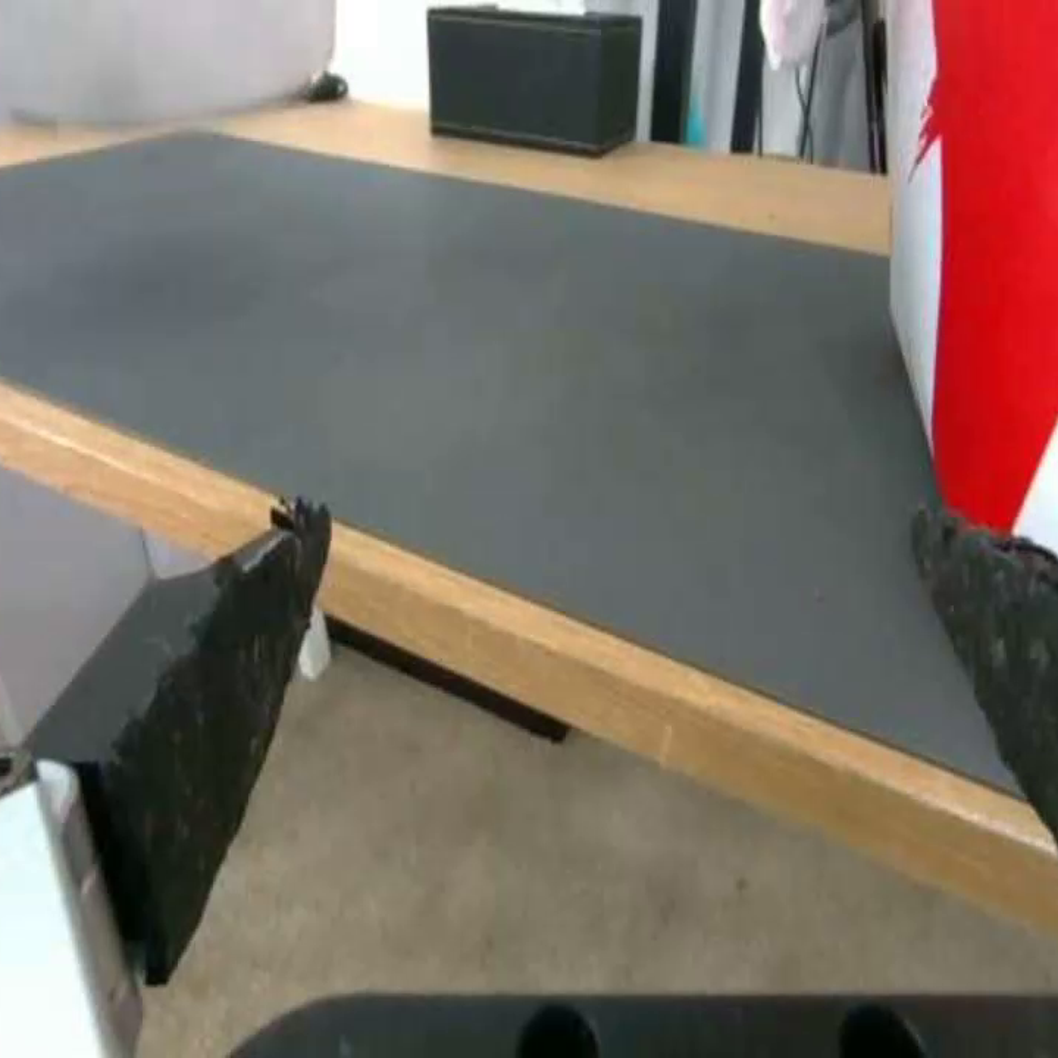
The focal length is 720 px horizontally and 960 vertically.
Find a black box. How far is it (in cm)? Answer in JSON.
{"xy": [548, 83], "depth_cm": 73.1}
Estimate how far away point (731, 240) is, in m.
0.555
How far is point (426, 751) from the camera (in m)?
1.279
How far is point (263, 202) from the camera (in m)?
0.593
